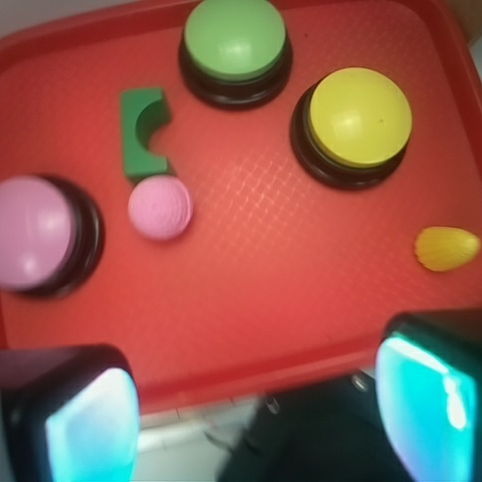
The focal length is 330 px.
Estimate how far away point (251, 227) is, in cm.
24.2
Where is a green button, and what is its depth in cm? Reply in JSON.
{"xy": [234, 49], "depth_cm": 22.3}
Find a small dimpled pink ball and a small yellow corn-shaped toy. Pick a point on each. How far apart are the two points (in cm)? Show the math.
Small dimpled pink ball: pixel (161, 208), depth ≈ 20.4 cm
Small yellow corn-shaped toy: pixel (448, 248), depth ≈ 22.2 cm
Offset across the image ≈ 19.1 cm
Depth offset = 22.2 - 20.4 = 1.8 cm
Total distance = √(offset across the image² + depth offset²) = √(19.1² + 1.8²) = 19.2 cm
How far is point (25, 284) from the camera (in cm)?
20.4
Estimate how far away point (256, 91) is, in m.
0.24
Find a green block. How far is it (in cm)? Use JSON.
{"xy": [144, 130], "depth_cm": 23.2}
